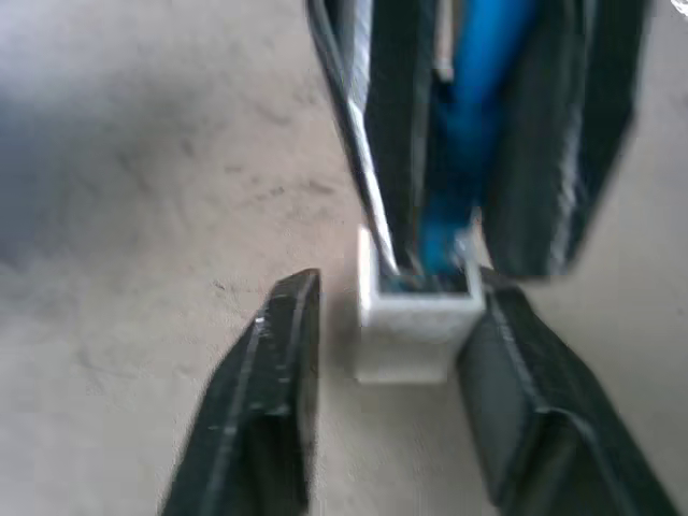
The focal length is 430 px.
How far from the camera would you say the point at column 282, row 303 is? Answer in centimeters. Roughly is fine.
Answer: 8 centimetres
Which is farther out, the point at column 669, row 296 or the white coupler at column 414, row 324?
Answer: The point at column 669, row 296
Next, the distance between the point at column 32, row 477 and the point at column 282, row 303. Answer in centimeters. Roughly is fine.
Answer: 7 centimetres
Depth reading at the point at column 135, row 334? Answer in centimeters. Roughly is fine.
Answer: 10 centimetres
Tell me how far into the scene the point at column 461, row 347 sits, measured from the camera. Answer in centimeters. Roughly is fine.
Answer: 8 centimetres
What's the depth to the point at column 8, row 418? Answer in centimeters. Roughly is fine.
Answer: 9 centimetres
